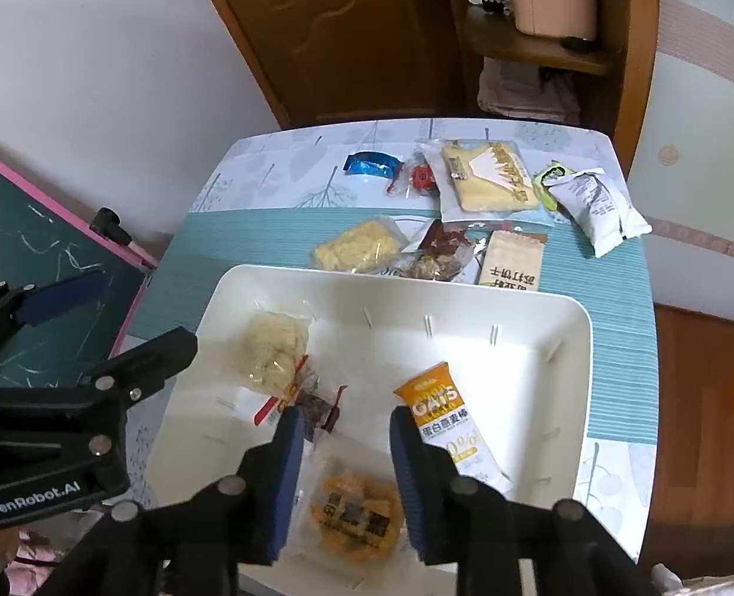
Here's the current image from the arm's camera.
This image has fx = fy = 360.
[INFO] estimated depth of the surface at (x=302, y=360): 34.6 centimetres
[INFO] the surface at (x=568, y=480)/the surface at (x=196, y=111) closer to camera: The surface at (x=568, y=480)
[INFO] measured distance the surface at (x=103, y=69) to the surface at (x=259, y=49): 69.1 centimetres
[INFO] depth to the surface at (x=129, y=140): 85.9 centimetres
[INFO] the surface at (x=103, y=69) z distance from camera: 68.8 centimetres
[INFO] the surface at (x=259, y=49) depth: 118.9 centimetres
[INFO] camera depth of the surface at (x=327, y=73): 126.0 centimetres
